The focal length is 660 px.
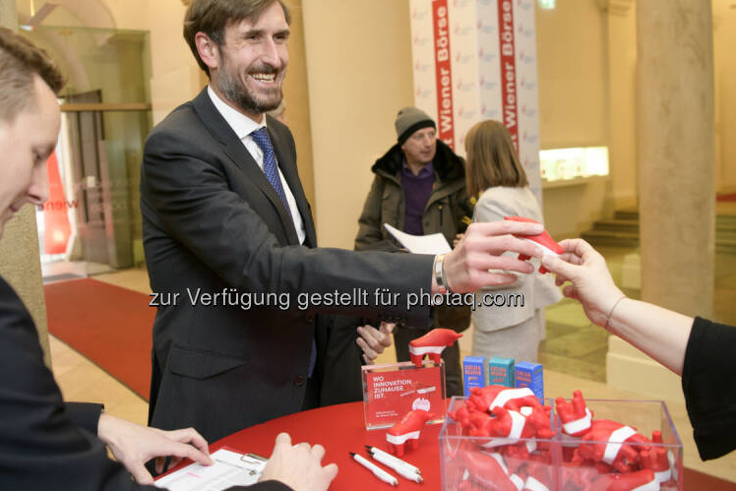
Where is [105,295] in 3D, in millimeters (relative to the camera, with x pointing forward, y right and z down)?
(9354, -3769, 719)

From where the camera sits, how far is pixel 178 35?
10473mm

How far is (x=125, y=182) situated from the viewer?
36.6 feet

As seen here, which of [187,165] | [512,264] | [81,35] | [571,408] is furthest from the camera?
[81,35]

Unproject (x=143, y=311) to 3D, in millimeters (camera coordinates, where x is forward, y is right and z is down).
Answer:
(8109, -2794, 816)

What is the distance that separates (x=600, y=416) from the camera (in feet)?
4.00

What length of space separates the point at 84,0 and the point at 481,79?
10381 mm

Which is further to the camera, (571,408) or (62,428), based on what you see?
(571,408)

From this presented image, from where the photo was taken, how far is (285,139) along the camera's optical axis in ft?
7.06

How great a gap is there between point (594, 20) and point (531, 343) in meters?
10.0

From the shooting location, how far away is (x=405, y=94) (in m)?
9.18

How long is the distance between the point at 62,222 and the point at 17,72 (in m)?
11.0

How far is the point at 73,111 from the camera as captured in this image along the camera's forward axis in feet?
34.7

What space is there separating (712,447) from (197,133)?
1.37m

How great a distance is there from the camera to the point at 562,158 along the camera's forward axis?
11237 millimetres

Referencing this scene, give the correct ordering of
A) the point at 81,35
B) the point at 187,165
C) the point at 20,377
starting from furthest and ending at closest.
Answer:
the point at 81,35 → the point at 187,165 → the point at 20,377

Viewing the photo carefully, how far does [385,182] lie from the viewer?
14.4 ft

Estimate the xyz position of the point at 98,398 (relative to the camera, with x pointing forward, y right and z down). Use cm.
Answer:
(509, -209, 118)

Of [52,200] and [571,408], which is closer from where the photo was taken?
[571,408]

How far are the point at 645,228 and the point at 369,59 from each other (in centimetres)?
529

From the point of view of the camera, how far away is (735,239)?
8135 mm

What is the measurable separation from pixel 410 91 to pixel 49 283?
649 cm
